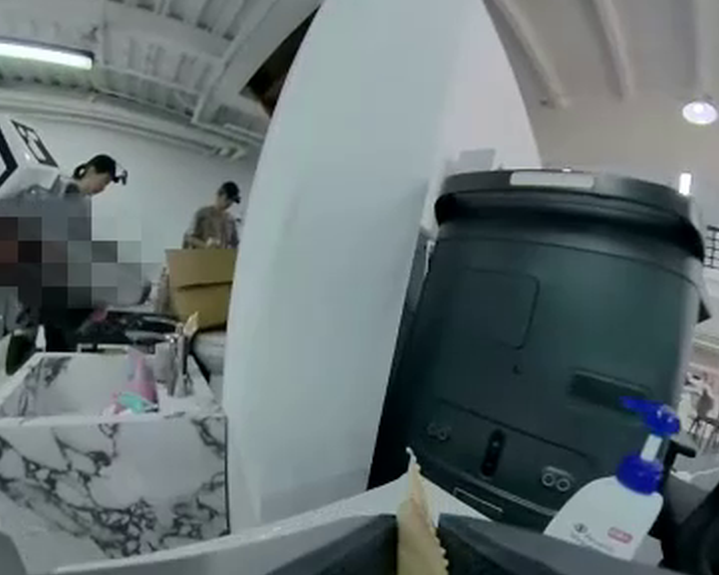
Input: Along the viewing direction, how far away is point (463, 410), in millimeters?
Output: 482 mm
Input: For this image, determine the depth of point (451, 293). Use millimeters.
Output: 558 mm
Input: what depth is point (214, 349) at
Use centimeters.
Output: 151.9 cm
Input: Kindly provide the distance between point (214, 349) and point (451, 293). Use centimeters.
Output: 137.4 cm
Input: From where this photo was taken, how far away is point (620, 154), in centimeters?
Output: 393.5 cm
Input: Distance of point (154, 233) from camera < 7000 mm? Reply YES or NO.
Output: YES
